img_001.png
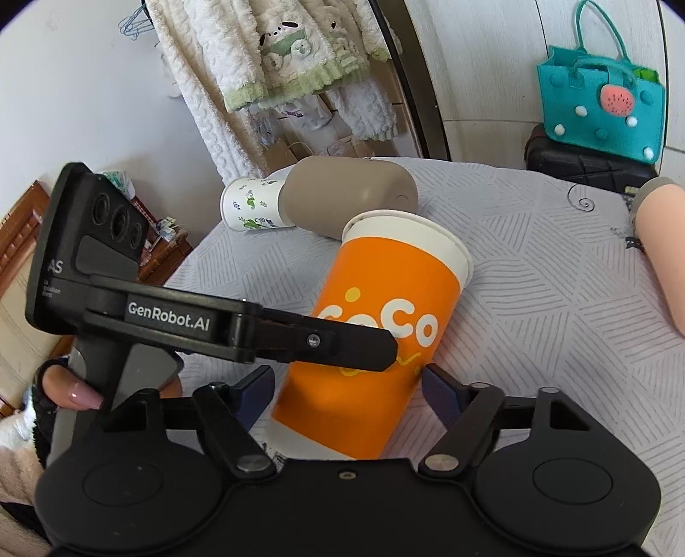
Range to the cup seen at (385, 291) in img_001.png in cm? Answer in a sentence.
It's 15.1 centimeters away.

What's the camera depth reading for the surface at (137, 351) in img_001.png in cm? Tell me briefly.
Maybe 13.2 centimeters.

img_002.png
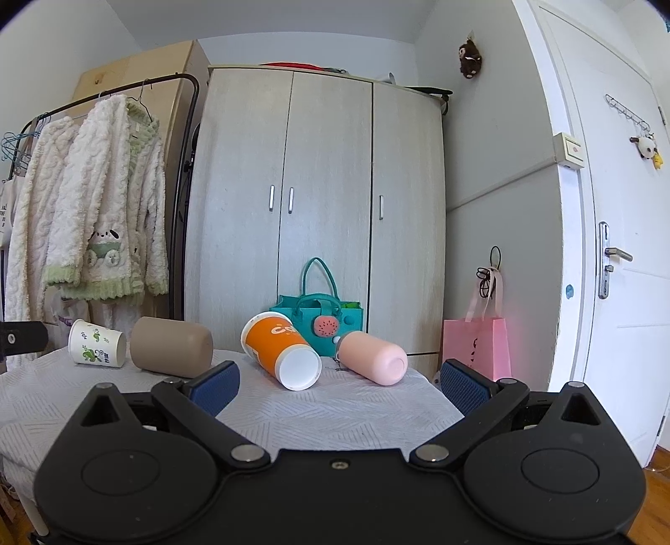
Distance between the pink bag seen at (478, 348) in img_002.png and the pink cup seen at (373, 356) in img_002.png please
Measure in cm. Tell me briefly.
Close to 65.5 centimeters.

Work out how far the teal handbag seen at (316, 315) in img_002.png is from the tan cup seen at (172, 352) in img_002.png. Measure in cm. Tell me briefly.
roughly 61.9 centimeters

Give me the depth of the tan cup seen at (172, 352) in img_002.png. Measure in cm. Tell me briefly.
About 35.1 centimeters.

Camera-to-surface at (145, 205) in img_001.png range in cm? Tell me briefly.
Approximately 112.8 centimeters.

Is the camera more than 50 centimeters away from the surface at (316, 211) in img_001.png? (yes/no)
No

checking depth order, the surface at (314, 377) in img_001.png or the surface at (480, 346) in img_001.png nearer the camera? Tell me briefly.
The surface at (314, 377) in img_001.png.

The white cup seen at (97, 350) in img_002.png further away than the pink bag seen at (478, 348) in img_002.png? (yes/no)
No

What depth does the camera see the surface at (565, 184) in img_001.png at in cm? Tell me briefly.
About 24.5 centimeters.

